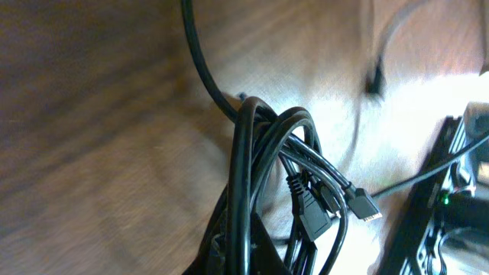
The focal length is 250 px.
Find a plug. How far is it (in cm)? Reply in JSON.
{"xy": [311, 217], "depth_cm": 16.4}
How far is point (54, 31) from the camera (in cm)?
10.3
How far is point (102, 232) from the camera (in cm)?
11.8
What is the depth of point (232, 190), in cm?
7.9
